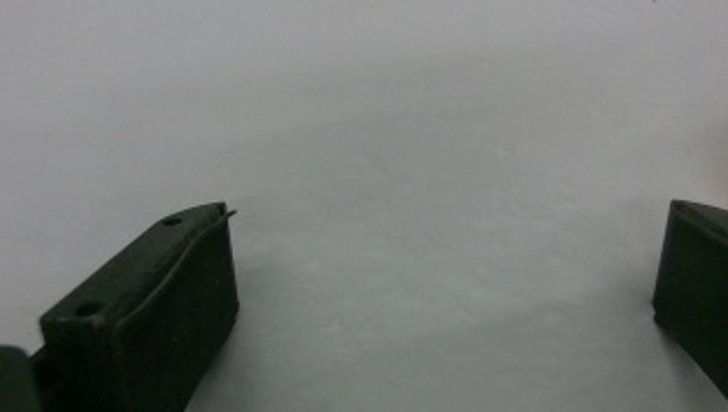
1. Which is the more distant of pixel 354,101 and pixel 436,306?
pixel 354,101
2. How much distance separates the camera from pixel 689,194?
10.7 cm
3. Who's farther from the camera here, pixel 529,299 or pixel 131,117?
pixel 131,117
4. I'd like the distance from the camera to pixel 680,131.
11.4 cm
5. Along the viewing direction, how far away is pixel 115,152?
12.3 cm
